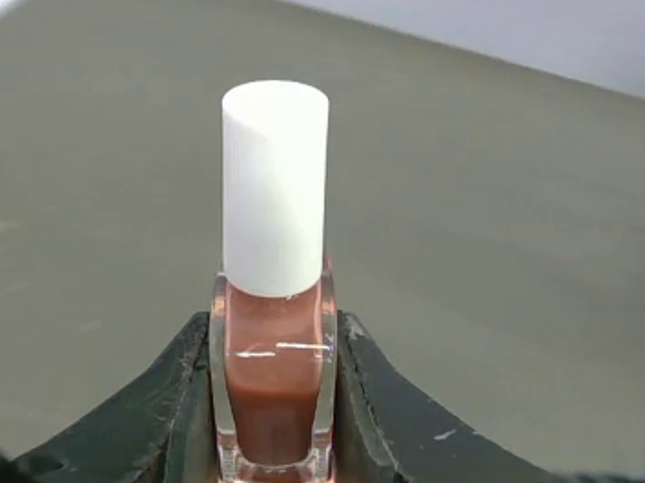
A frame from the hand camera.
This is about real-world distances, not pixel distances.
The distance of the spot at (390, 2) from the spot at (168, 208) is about 38.6cm.
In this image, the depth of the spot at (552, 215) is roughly 60.6cm.
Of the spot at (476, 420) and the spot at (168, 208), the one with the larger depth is the spot at (168, 208).
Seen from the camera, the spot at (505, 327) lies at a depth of 52.2cm.
